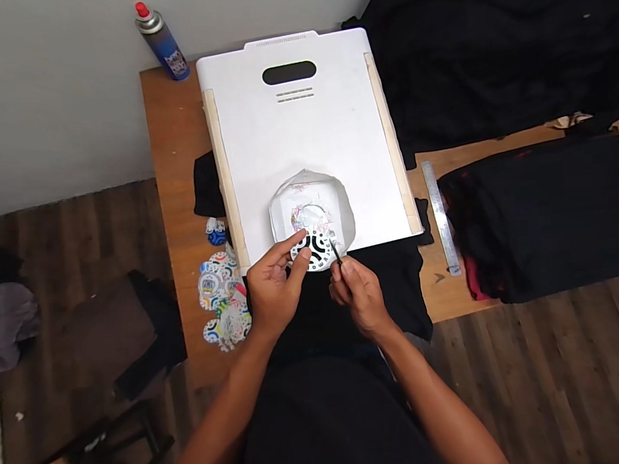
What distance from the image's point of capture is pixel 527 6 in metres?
0.49

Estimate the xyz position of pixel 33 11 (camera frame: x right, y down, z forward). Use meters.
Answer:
(-1.291, -1.034, 1.262)

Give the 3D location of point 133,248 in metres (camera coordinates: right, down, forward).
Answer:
(-0.993, 0.094, 1.522)

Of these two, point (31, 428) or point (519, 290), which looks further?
point (31, 428)

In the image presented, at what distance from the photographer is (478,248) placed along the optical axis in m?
0.68

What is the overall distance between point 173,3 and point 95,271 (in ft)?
4.64

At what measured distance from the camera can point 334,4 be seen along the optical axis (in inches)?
30.64

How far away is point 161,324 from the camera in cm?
88.0

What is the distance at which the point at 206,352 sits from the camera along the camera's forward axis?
2.264 feet

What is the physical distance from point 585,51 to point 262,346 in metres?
0.92

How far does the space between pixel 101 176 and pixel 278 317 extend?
6.496 feet

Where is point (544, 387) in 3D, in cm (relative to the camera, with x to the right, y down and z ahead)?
(126.6, 83.8, 145.7)

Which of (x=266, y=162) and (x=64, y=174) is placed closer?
(x=266, y=162)

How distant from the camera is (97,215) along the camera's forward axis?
1.56 m

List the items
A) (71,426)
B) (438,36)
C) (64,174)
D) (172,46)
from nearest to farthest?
(438,36)
(172,46)
(71,426)
(64,174)

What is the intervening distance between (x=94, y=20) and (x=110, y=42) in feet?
0.35

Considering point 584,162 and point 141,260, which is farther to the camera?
point 141,260

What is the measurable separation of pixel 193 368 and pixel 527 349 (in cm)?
169.0

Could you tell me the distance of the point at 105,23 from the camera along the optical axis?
1.46 meters

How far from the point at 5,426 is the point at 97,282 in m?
0.76

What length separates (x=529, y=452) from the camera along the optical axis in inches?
54.07

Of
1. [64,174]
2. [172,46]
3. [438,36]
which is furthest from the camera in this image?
[64,174]

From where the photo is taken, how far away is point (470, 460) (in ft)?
1.15
